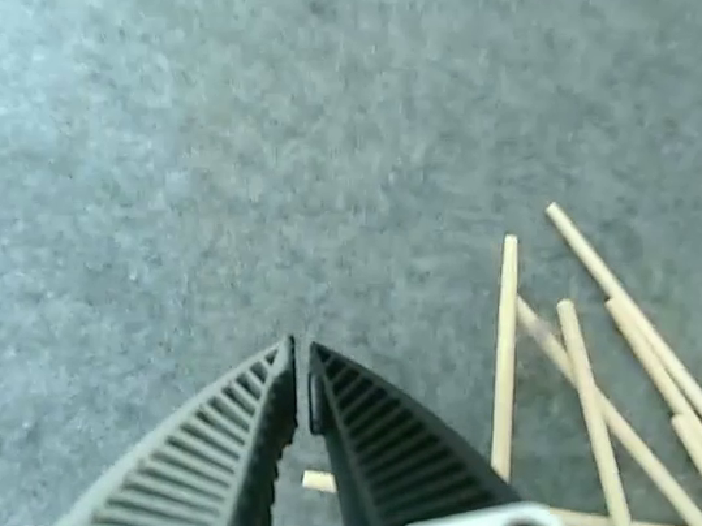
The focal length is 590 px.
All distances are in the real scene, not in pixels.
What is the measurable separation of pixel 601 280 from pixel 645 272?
0.018 m

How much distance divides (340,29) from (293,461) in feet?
0.544

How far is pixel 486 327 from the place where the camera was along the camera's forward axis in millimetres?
201

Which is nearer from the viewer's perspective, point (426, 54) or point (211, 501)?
point (211, 501)

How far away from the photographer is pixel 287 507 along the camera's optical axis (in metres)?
0.179

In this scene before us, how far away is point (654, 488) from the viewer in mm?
189

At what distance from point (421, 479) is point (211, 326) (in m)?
0.122

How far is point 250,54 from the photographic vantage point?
0.229 meters

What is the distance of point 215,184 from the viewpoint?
0.692 ft

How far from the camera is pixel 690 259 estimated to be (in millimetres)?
214

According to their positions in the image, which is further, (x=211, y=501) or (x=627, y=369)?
(x=627, y=369)

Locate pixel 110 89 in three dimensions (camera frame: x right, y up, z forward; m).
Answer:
(-0.088, 0.064, 0.218)

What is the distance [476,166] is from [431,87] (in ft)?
0.123

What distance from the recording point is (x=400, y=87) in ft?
0.756

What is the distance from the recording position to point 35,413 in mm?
183

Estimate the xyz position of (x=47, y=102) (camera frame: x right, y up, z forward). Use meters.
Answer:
(-0.109, 0.058, 0.214)

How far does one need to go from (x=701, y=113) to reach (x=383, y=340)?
161 millimetres

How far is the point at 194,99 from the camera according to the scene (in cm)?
22.0

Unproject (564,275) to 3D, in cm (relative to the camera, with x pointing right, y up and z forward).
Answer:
(7.6, -0.4, 20.9)

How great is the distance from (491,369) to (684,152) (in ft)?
0.388

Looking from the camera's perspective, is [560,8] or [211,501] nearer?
[211,501]
